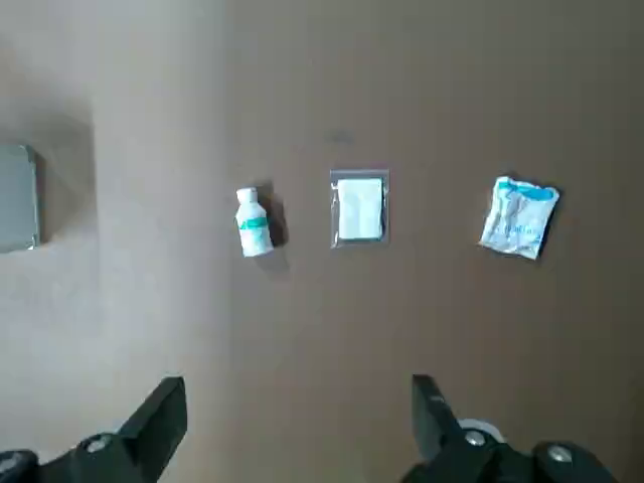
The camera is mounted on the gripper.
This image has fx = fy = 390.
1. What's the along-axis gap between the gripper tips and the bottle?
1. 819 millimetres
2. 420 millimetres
2. 420 millimetres
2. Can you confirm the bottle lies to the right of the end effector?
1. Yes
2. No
2. No
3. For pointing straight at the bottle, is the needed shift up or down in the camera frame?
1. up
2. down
1. up
